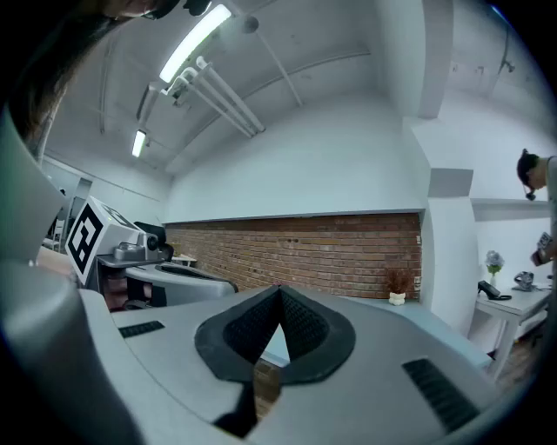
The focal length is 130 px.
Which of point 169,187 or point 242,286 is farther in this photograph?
point 169,187

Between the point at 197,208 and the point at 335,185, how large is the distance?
2.27 m

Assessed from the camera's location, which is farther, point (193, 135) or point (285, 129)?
point (193, 135)

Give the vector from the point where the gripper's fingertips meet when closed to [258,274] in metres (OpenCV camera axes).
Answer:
(-0.227, 0.512, 1.242)

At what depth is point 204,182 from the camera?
2.23 meters

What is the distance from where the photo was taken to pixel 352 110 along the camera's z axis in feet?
3.66

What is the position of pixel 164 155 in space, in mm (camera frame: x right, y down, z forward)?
(-3400, -1966, 2871)

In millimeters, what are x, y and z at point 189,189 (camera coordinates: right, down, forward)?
(-2070, -746, 2588)

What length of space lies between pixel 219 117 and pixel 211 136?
591mm

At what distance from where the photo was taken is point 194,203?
225.7cm

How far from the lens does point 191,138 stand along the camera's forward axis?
7.403ft

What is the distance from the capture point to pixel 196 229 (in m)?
2.23

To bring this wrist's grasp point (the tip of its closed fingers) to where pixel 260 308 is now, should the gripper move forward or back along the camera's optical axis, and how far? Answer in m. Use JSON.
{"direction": "back", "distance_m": 0.028}

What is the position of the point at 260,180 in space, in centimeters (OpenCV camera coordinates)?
(-23.4, -48.7, 149.0)

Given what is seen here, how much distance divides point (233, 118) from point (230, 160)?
657 mm

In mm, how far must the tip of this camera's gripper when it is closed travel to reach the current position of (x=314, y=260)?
1089

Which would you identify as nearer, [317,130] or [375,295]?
[375,295]

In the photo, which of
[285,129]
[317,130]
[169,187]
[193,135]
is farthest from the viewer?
[169,187]

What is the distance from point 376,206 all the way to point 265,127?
6.108 feet

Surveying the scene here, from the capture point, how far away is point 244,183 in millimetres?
1630

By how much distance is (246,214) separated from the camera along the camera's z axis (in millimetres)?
1466

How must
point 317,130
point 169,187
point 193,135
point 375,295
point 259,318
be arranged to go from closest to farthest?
point 259,318
point 375,295
point 317,130
point 193,135
point 169,187

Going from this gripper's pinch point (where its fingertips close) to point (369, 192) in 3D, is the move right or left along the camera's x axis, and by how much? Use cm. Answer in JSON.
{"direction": "right", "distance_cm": 69.7}

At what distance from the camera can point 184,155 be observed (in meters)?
2.80

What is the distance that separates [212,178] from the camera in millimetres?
2108

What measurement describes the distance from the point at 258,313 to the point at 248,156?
200.2 cm

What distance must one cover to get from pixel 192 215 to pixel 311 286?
2305 millimetres
